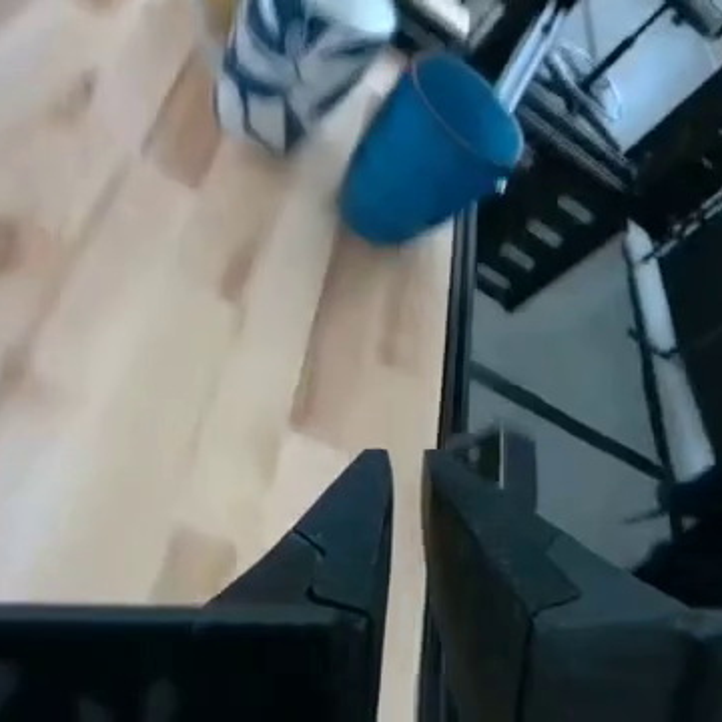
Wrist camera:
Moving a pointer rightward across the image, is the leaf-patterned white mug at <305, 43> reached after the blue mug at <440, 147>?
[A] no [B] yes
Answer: A
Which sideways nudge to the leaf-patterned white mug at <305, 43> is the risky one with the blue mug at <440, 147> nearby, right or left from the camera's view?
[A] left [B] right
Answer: B
